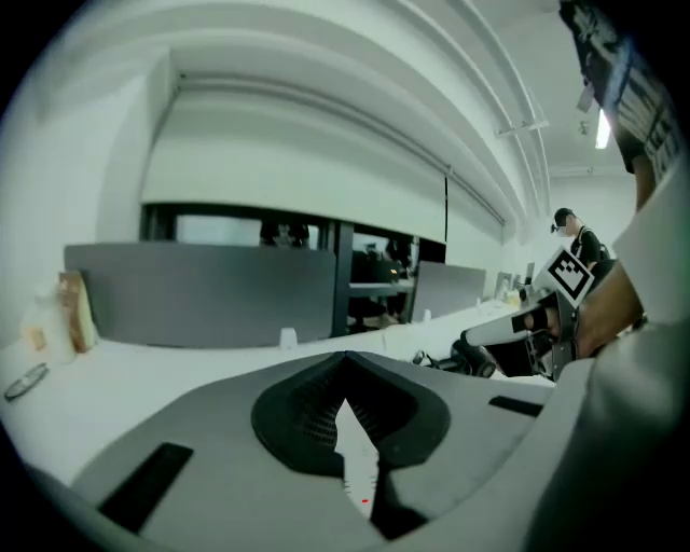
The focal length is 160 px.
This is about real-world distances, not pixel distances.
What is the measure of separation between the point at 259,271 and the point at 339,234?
1.592ft

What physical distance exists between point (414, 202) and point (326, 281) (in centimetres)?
84.2

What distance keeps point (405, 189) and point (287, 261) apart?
34.01 inches

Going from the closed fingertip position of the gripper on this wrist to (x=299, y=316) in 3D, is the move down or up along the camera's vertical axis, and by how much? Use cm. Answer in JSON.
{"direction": "down", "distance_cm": 5.4}

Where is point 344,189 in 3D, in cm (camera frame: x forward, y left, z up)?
(71.5, 0.2, 40.0)

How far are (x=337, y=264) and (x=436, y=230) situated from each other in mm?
771

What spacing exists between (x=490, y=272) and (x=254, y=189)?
2.372m

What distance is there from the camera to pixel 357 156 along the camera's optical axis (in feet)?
2.364

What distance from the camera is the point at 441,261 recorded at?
112.5cm

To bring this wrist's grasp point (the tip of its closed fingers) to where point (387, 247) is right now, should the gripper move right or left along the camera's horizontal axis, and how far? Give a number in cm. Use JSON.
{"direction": "right", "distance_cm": 23.7}

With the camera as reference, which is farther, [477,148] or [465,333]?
[477,148]

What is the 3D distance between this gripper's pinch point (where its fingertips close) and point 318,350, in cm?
33.2

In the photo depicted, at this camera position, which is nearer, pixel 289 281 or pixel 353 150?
pixel 289 281

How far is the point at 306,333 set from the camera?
41.0 centimetres

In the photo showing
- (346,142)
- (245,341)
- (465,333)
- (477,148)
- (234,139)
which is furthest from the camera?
(477,148)

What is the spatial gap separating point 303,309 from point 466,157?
1.412 meters

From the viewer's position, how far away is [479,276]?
84.5cm

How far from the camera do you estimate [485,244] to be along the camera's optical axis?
147.3cm

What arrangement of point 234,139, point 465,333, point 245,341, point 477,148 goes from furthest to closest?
1. point 477,148
2. point 234,139
3. point 245,341
4. point 465,333

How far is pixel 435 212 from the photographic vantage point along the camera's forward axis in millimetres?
1020

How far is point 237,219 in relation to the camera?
2.040 feet

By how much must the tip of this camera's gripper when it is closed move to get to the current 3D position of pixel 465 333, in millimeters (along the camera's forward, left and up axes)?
(76, -157, -29)

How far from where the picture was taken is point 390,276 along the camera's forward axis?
93.6 cm

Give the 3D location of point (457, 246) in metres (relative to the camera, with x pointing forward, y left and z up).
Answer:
(1.181, -0.931, 0.229)

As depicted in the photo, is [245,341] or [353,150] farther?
[353,150]

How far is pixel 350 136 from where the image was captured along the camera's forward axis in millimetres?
689

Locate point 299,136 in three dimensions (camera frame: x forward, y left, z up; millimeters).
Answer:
(585, 204, 616)
